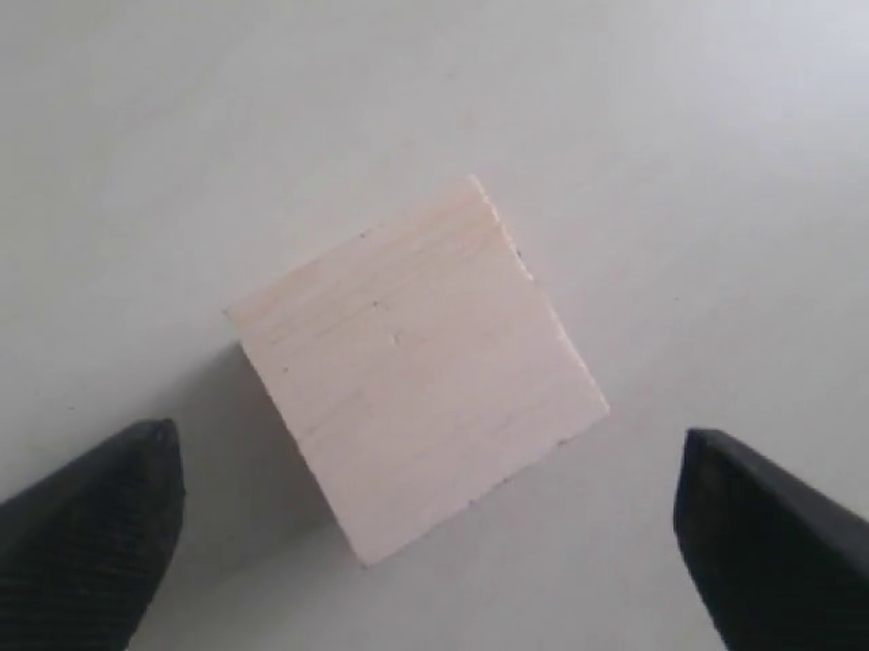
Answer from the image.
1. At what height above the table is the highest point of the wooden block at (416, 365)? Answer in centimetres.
8.5 cm
